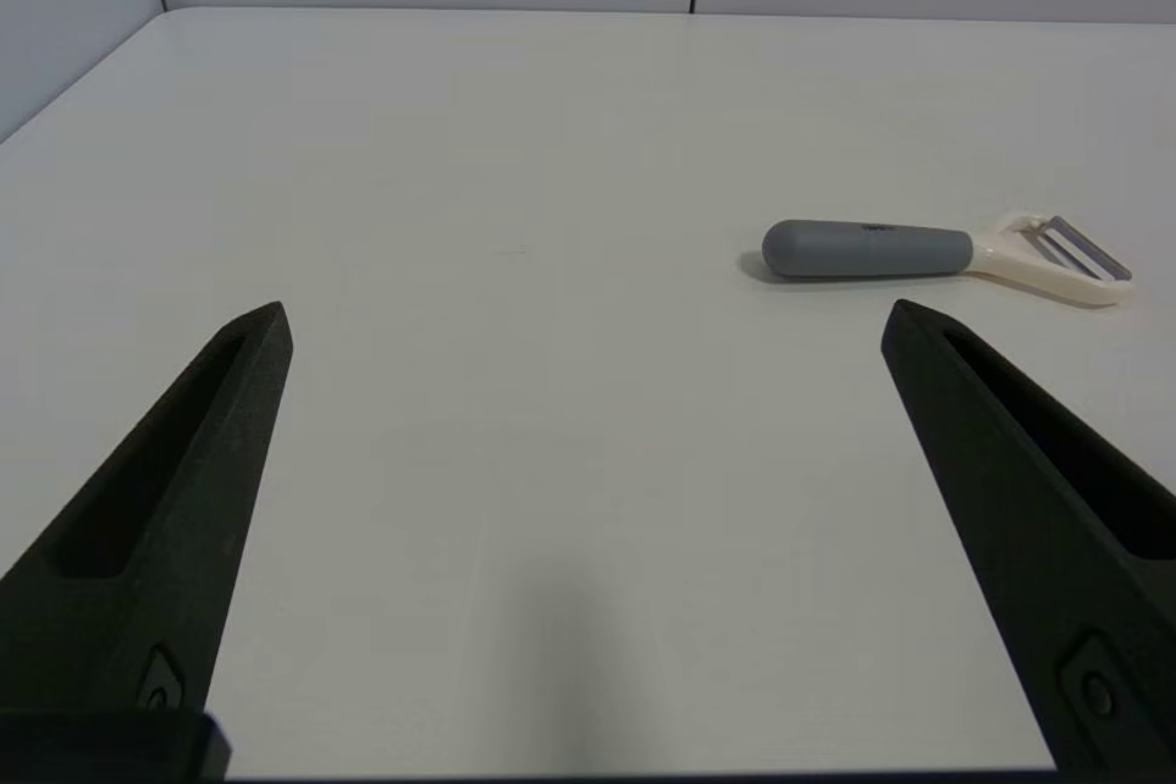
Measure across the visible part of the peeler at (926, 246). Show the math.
Physical span ≈ 15.1 cm
Endpoints: (767, 232), (1122, 265)
Span in pixels = √((1122 − 767)² + (265 − 232)²) = 357 px
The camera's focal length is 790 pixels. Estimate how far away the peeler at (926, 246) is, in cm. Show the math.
Depth = focal length × physical span ÷ span in pixels = 790 × 15.1 ÷ 357 = 33.4 cm
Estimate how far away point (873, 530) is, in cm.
23.5
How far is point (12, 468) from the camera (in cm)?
25.1
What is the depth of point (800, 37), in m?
0.567
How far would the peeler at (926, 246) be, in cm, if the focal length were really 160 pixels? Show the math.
Depth = focal length × physical span ÷ span in pixels = 160 × 15.1 ÷ 357 = 6.8 cm
